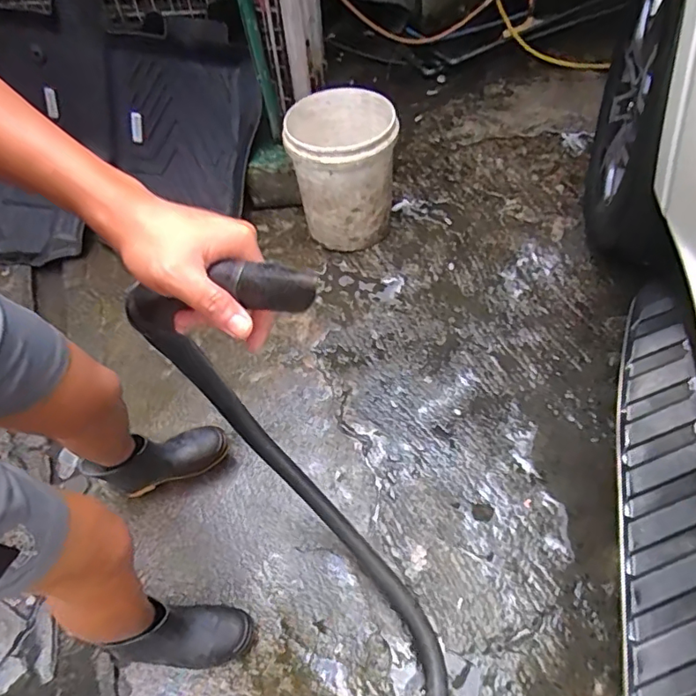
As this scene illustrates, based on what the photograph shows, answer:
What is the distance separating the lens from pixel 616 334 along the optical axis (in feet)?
4.49

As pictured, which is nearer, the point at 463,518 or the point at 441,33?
the point at 463,518

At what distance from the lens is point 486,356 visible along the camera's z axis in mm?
1364

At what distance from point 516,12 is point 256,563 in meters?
2.17

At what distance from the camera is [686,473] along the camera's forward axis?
31.55 inches

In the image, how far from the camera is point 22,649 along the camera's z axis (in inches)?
43.55

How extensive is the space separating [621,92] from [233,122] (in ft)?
3.72

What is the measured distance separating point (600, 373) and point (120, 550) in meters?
1.14

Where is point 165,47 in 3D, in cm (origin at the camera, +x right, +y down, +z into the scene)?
(-55.4, -91.1, 159.0)

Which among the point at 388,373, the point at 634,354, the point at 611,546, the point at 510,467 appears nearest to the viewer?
the point at 634,354

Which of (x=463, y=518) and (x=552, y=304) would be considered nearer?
(x=463, y=518)

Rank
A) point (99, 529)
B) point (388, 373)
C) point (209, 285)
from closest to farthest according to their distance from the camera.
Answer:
point (209, 285)
point (99, 529)
point (388, 373)

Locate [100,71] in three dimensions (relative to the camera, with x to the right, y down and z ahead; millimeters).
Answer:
(-756, -845, 1607)

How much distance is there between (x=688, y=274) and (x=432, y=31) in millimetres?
1692

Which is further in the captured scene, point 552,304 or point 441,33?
point 441,33

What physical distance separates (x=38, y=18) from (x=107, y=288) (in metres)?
0.80

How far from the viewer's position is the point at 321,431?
1.27 metres

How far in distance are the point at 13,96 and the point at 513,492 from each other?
1.10m

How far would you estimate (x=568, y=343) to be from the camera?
1372 millimetres

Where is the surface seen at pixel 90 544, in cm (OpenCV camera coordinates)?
(-31.1, 23.8, 63.4)

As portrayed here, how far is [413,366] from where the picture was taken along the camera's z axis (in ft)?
4.44

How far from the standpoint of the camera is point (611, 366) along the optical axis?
1.31 metres

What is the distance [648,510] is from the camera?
30.71 inches
